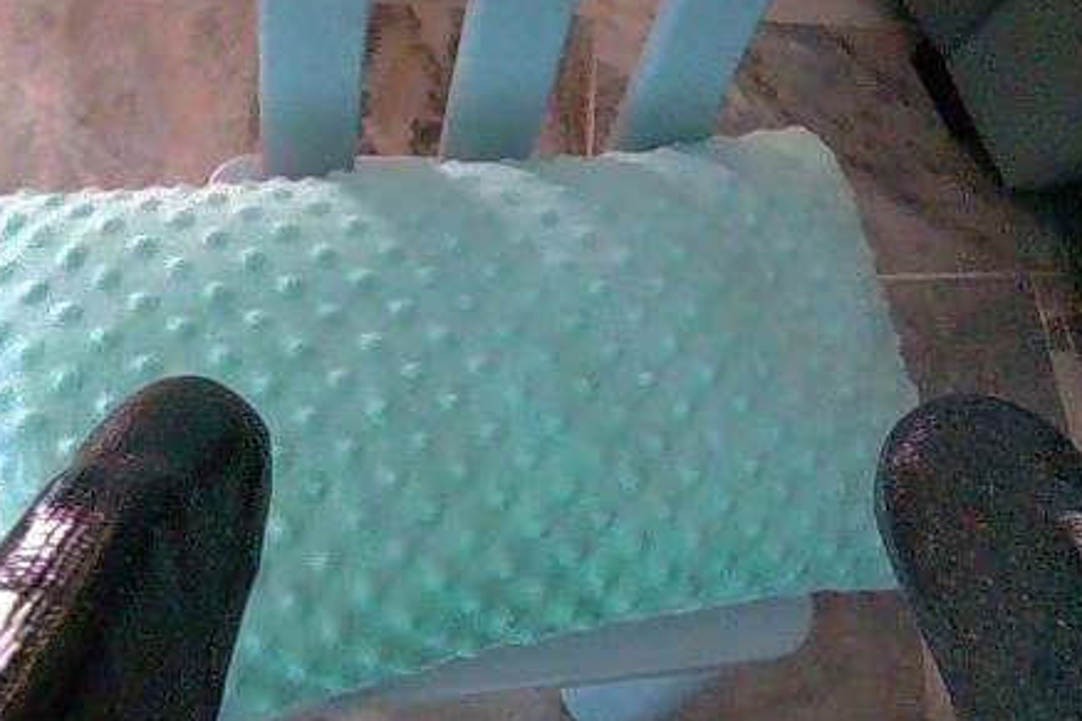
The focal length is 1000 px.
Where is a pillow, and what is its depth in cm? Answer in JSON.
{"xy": [424, 400], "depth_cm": 39.2}
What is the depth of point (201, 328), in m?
0.385
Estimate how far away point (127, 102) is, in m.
0.860
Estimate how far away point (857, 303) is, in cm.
46.7
